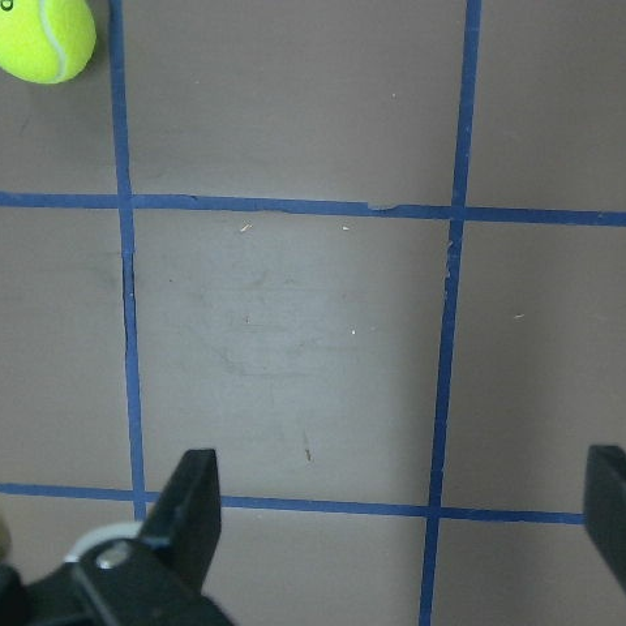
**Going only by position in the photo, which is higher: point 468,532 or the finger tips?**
the finger tips

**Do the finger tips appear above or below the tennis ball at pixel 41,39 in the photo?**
below

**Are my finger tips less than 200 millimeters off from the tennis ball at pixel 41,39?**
no

